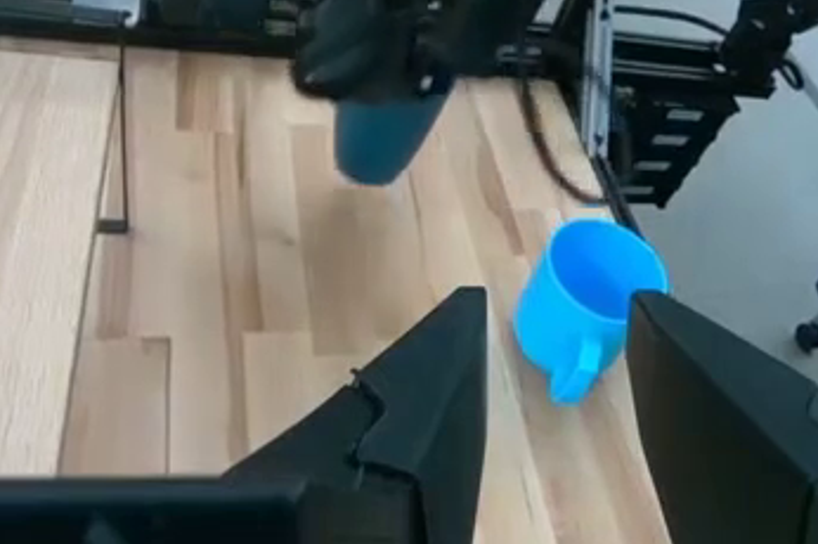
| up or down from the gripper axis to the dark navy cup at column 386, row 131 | down |
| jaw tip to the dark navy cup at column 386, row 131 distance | 393 mm |
